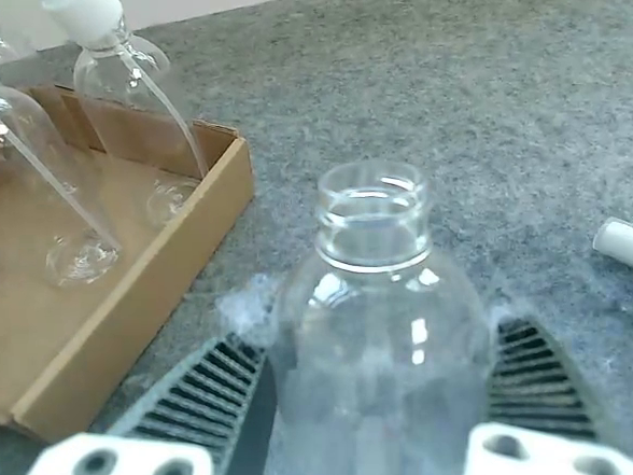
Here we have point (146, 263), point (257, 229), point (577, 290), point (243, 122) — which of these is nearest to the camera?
point (146, 263)

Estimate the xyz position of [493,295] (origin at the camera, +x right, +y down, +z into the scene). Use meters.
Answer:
(0.081, 0.026, 0.222)

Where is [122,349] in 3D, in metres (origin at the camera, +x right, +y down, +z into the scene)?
(-0.080, 0.046, 0.200)

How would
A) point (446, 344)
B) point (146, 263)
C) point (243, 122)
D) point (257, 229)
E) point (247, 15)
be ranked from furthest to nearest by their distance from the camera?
point (247, 15) > point (243, 122) > point (257, 229) > point (146, 263) > point (446, 344)

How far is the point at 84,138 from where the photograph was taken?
30.3 cm

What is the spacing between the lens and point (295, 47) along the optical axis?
1.218 ft

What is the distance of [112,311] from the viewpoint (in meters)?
0.183

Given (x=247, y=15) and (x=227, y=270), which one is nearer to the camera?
(x=227, y=270)

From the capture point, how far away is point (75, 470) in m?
0.074

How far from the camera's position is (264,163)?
29.1cm

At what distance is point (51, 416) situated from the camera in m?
0.171

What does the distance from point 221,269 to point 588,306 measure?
0.555ft

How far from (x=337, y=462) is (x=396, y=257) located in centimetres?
5.1

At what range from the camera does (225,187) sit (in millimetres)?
234

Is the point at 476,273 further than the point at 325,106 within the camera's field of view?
No

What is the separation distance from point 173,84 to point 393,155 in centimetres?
13.2

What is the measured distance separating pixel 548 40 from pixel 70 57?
0.365 metres

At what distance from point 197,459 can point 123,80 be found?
0.168m

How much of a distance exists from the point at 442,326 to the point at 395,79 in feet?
0.871

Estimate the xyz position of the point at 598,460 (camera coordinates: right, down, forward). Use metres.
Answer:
(0.042, 0.034, 0.074)

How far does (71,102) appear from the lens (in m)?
0.284

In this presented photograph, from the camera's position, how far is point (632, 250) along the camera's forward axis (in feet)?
0.731

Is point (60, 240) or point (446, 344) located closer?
point (446, 344)
